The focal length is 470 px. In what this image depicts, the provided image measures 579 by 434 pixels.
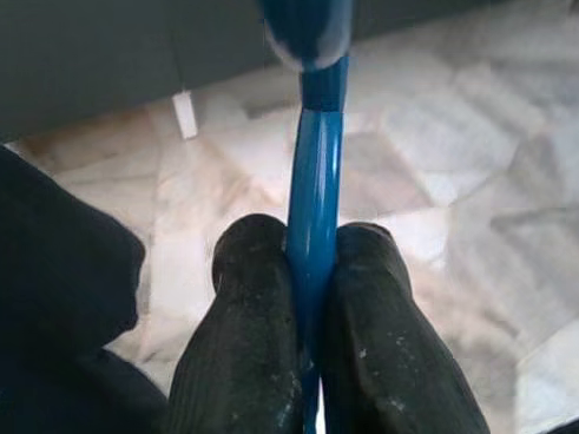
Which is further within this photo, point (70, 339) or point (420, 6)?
point (420, 6)

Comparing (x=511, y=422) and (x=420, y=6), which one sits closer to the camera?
(x=511, y=422)

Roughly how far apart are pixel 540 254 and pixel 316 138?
102.2 centimetres

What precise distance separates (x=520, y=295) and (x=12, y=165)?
2.963 ft

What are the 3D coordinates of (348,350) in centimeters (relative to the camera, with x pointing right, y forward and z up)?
(0.8, 6.4, -1.8)

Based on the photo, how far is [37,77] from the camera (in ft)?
2.633

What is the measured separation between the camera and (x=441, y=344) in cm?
6.6

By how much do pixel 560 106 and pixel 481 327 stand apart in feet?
2.182

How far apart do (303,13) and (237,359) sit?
49 millimetres

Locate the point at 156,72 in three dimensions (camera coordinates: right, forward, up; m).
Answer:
(-0.251, 0.882, 0.271)

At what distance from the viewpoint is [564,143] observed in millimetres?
1142

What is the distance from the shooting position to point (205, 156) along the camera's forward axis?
112.6 centimetres

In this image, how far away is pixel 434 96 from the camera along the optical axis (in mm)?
1238

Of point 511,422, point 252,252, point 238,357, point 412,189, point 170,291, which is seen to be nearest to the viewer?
point 238,357

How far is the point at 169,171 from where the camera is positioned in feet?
3.596

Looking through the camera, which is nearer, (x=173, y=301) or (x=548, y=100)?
(x=173, y=301)

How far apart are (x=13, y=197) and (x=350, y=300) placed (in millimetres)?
262

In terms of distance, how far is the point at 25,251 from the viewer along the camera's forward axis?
0.885 ft

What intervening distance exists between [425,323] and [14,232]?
0.267 m

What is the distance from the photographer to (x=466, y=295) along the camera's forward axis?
0.918 meters

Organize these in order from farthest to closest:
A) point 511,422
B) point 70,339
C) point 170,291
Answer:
point 170,291
point 511,422
point 70,339

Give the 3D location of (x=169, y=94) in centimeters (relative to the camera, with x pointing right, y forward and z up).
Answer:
(-23.9, 93.0, 24.1)

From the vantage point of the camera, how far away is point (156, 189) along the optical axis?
3.494ft
